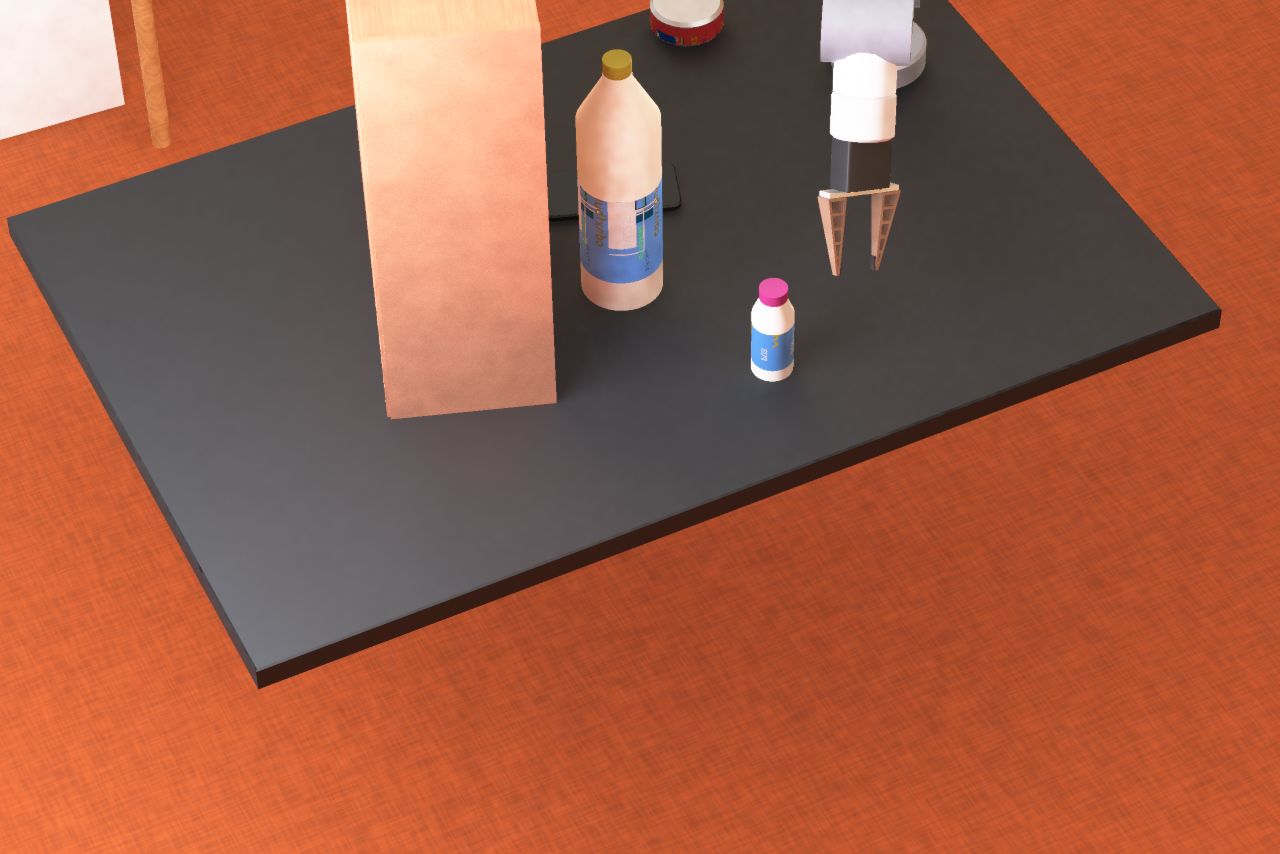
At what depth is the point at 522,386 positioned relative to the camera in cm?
363.5

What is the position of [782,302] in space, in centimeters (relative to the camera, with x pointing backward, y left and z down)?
(-360.8, -14.6, -12.7)

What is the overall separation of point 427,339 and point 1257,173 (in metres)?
1.857

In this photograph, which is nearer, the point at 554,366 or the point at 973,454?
the point at 554,366

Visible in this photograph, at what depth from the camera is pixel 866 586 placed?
4.506 m

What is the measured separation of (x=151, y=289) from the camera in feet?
12.422

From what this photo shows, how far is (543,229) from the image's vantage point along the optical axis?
3.482 meters

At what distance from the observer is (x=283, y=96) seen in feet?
17.026

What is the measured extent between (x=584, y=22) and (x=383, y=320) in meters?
1.833

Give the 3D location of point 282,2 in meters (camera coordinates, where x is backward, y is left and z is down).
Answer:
(-5.342, 0.542, -0.643)

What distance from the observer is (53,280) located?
3.798 metres

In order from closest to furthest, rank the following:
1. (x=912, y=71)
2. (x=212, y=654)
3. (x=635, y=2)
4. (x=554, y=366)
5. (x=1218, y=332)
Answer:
(x=554, y=366) < (x=912, y=71) < (x=212, y=654) < (x=1218, y=332) < (x=635, y=2)

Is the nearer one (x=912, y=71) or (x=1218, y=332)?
(x=912, y=71)

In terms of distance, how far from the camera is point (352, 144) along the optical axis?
394.5 cm

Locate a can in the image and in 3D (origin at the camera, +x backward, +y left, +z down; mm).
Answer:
(686,20), at (-4034, -53, -465)

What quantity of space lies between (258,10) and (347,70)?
0.661 feet

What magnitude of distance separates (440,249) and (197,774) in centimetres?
107.5

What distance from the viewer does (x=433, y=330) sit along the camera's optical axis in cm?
356.2
